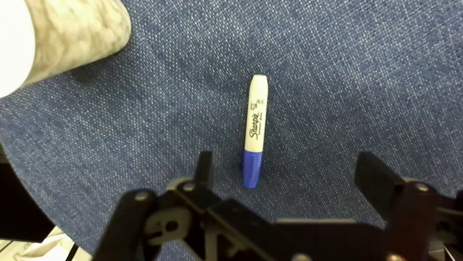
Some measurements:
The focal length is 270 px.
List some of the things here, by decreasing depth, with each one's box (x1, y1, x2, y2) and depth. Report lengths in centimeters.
1. blue sharpie marker: [243, 75, 268, 188], 29.4 cm
2. beige marbled cup: [0, 0, 131, 98], 15.4 cm

